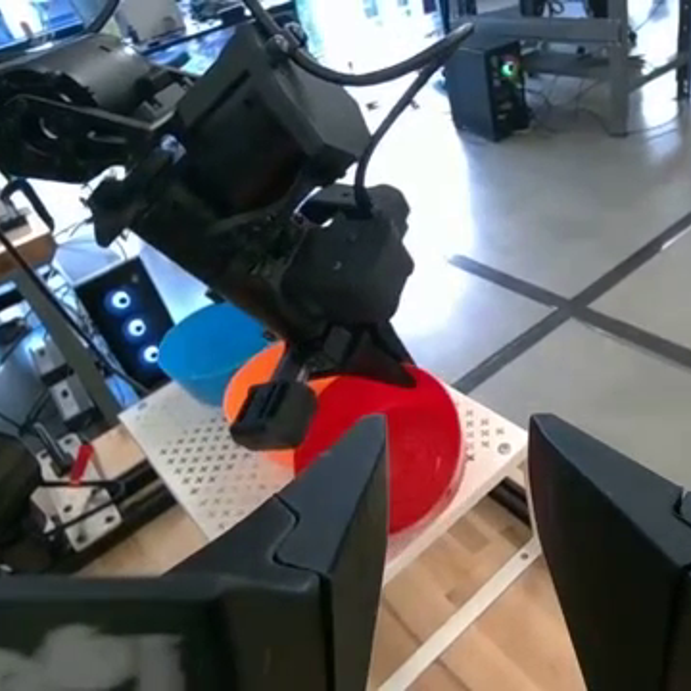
With the gripper as reference, the white perforated rack at x=221, y=480 sits to the left.
The TCP, moving up or down in the tool frame to center on the white perforated rack at x=221, y=480, needs to go 9 inches down.
The gap between the jaw tips and the red bowl at x=419, y=409 is about 13 inches.
The forward offset of the white perforated rack at x=221, y=480 from the gripper's fingertips along the gripper's axis is 13 inches.
